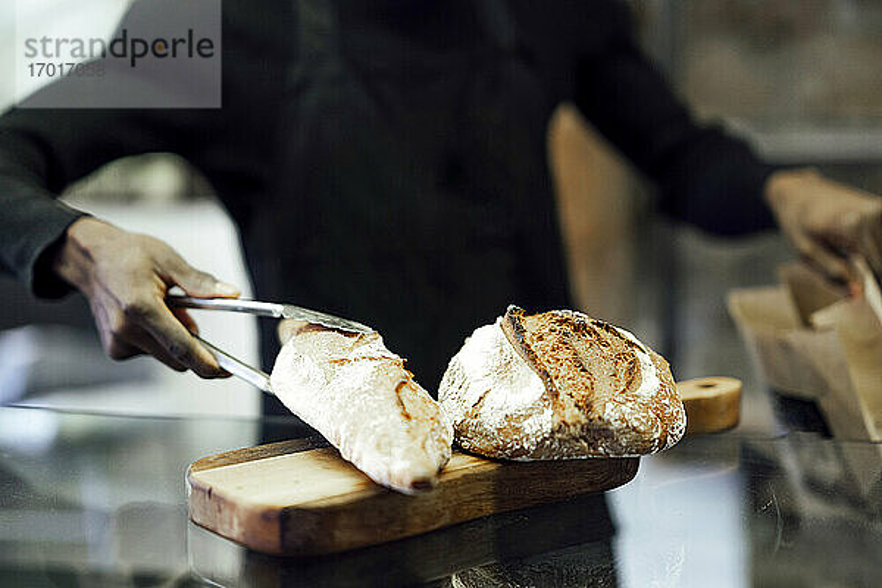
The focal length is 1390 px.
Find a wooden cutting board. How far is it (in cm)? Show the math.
Location: (377, 515)
Edges: (191, 515), (734, 422)
Apparent span = sqrt((734 - 191)**2 + (515 - 422)**2) = 551 px
Real span ~ 43.2 cm
Depth = focal length * real span / apparent span = 1390 * 43.2 / 551 = 109.0 cm
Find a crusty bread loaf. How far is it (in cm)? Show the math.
Location: (559, 391)
Edges: (441, 382), (679, 400)
Apparent span = sqrt((679 - 441)**2 + (400 - 382)**2) = 239 px
Real span ~ 19.8 cm
Depth = focal length * real span / apparent span = 1390 * 19.8 / 239 = 115.2 cm
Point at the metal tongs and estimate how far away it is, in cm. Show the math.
Location: (259, 310)
Edges: (169, 306), (372, 331)
Apparent span = sqrt((372 - 169)**2 + (331 - 306)**2) = 205 px
Real span ~ 18.0 cm
Depth = focal length * real span / apparent span = 1390 * 18.0 / 205 = 122.0 cm
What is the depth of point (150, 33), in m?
1.44
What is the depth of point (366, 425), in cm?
107.1
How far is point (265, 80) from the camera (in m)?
1.59
